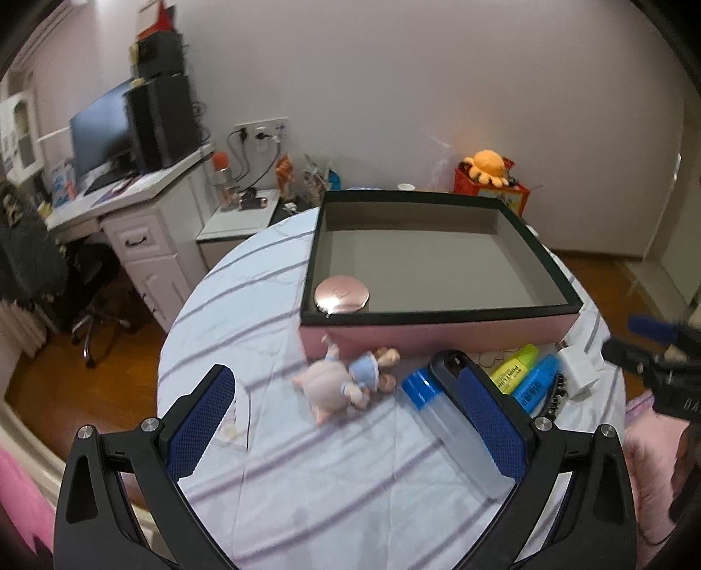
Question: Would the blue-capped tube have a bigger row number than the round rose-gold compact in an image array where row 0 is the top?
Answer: yes

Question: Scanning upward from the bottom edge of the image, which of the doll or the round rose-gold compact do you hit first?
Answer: the doll

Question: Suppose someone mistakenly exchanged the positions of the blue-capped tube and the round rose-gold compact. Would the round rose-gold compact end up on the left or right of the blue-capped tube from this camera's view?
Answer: right

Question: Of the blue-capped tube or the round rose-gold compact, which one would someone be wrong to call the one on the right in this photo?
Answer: the round rose-gold compact

